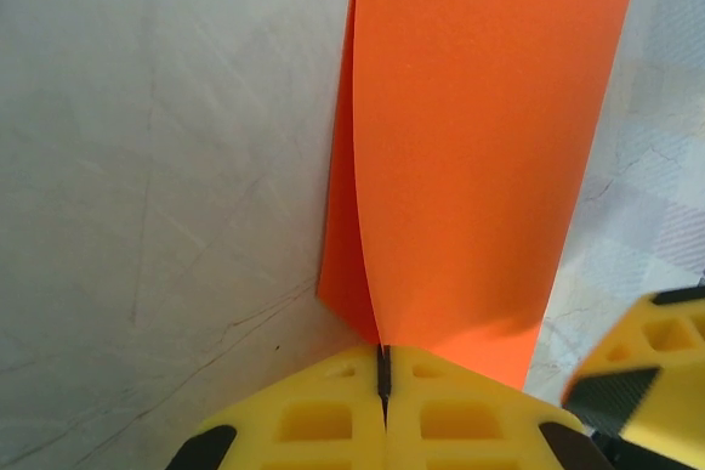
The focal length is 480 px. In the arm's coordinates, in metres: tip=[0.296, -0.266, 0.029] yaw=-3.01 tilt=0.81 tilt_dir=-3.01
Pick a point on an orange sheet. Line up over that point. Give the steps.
Orange sheet: pixel (489, 3)
Going straight down, the gripper lands at: (349, 346)
Gap right in the picture ≈ 0.039 m
Gap up in the picture ≈ 0.065 m
Picture right, in the arm's axes = (cos(yaw), sin(yaw)) = (cos(-3.01), sin(-3.01)) = (-0.991, -0.131)
Picture up, in the arm's axes = (-sin(yaw), cos(yaw)) = (0.131, -0.991)
Move = gap right · picture right + gap up · picture up = 0.039 · (-0.991, -0.131) + 0.065 · (0.131, -0.991) = (-0.030, -0.070) m
Goal = tip + move = (0.296, -0.266) + (-0.030, -0.070) = (0.266, -0.336) m
Distance to move = √((-0.030)² + (-0.070)²) = 0.076 m
Lined up before moving (within 0.02 m)? 0.076 ≥ 0.02, so no
